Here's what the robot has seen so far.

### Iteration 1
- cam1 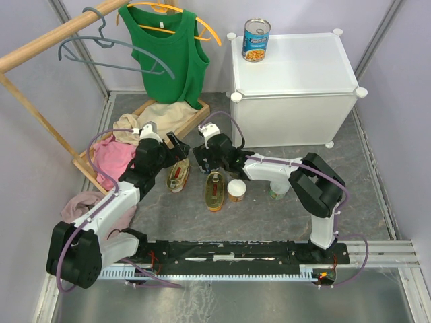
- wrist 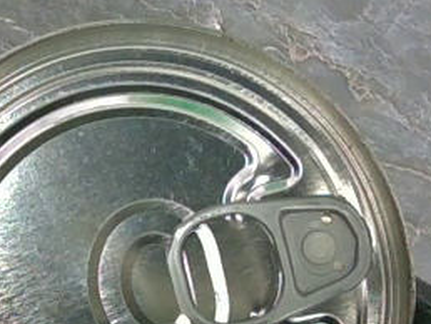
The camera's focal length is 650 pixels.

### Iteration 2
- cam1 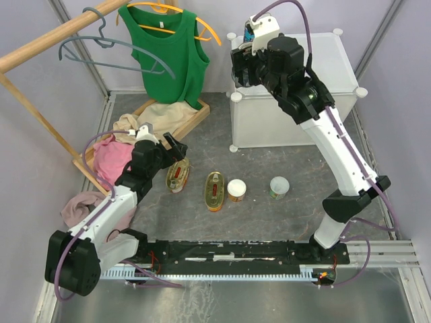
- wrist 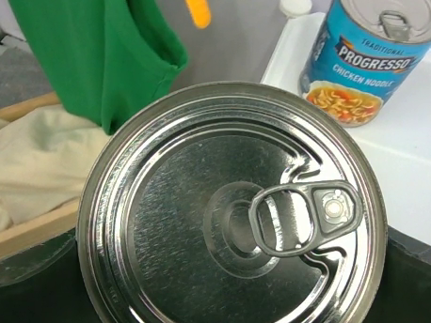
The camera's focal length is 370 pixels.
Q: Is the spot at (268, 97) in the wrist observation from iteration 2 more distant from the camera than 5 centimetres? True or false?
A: True.
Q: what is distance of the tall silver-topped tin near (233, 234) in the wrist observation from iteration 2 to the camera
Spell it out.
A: Ten centimetres.
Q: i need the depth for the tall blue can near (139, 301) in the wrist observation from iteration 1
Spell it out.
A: Ten centimetres.
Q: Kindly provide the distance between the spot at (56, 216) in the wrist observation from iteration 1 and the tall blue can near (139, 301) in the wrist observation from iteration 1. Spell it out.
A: Two centimetres.
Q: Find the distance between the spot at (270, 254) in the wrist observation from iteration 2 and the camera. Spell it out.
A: Ten centimetres.
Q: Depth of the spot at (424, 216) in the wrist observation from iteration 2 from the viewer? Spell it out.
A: Thirty centimetres.
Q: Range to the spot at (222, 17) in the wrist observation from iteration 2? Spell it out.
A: Fifty centimetres.
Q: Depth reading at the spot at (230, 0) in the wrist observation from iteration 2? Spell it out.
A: Forty-eight centimetres.
